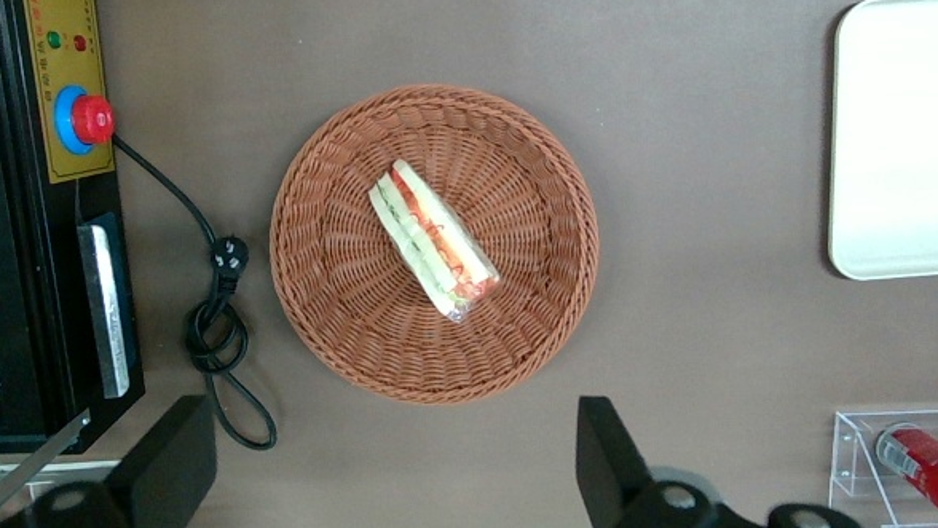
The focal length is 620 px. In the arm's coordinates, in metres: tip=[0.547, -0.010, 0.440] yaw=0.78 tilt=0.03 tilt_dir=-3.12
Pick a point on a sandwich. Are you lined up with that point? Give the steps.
Sandwich: pixel (436, 240)
Spot straight below the gripper: (440, 206)
Offset right in the picture: about -0.003 m
Offset up in the picture: about -0.025 m
Picture right, in the arm's axes = (cos(yaw), sin(yaw)) = (cos(0.78), sin(0.78)) = (0.711, 0.703)
Picture up, in the arm's axes = (-sin(yaw), cos(yaw)) = (-0.703, 0.711)
Move = offset right * picture right + offset up * picture up = -0.003 * (0.711, 0.703) + (-0.025) * (-0.703, 0.711) = (0.015, -0.020) m
New position = tip + move = (0.547, -0.010) + (0.015, -0.020) = (0.562, -0.030) m
Length of the move = sqrt(0.015^2 + (-0.020)^2) = 0.025 m
Lined up (within 0.02 m)? 0.025 >= 0.02, so no
